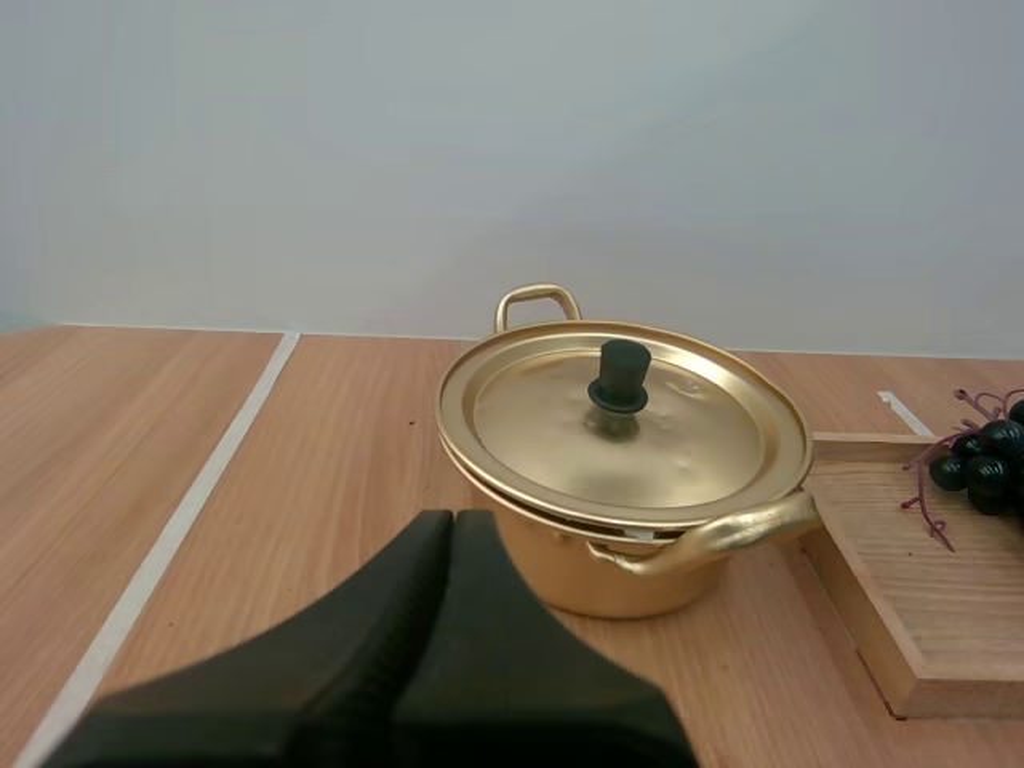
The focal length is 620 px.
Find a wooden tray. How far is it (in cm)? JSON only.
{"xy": [933, 615], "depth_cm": 27.4}
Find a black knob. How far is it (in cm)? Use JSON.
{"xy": [616, 391], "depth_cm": 27.8}
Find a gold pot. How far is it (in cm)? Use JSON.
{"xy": [642, 456], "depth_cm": 25.8}
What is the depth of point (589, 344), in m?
0.350
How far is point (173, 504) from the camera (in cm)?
31.9
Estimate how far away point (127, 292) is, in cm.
46.5
